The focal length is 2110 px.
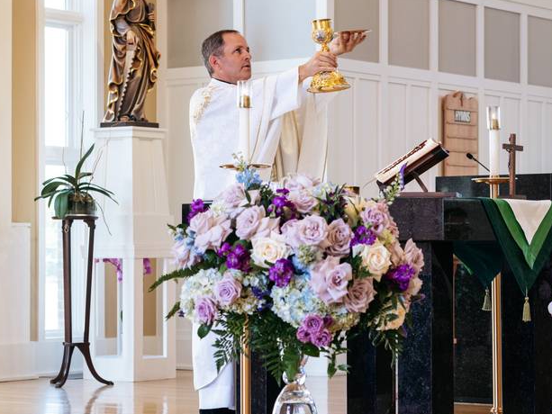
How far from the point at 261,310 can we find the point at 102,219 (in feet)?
32.4

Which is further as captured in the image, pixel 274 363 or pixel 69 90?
pixel 69 90

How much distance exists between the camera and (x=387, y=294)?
5.45 m

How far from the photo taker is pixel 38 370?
1546 cm

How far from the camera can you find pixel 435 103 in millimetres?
17337

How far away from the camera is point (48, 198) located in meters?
15.9

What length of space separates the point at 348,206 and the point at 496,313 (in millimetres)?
4568

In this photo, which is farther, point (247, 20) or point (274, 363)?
point (247, 20)

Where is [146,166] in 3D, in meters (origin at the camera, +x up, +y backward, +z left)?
(0.29, -15.13, 0.93)

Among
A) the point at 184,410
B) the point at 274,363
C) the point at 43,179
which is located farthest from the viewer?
the point at 43,179

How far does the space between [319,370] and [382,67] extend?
2653 millimetres

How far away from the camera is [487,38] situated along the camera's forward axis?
1825 centimetres

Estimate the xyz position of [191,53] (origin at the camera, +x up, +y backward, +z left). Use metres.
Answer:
(1.23, -16.89, 0.68)

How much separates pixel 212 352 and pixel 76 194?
19.0 ft

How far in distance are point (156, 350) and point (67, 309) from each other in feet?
7.89

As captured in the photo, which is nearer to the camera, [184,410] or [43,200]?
[184,410]

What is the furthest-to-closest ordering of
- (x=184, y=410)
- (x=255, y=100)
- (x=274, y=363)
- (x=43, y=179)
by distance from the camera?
1. (x=43, y=179)
2. (x=184, y=410)
3. (x=255, y=100)
4. (x=274, y=363)

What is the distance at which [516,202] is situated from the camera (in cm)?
869

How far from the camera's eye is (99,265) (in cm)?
1607

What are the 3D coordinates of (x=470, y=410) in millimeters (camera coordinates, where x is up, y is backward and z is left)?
(-1144, -11813, -1091)

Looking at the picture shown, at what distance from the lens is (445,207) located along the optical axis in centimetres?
820

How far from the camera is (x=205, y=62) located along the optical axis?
9553 millimetres

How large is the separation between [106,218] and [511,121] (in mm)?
4831
